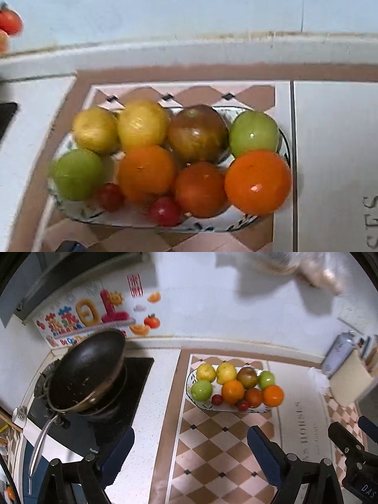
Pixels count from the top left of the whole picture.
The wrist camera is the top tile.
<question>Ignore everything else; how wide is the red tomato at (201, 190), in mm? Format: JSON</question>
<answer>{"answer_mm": 49}</answer>
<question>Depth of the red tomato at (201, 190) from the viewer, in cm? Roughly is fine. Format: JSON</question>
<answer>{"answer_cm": 33}</answer>
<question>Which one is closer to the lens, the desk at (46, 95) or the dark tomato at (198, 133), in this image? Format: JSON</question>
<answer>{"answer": "dark tomato"}</answer>
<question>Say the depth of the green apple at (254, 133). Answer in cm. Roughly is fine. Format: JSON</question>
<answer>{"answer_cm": 36}</answer>
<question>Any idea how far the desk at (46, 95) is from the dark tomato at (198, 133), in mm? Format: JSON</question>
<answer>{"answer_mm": 307}</answer>
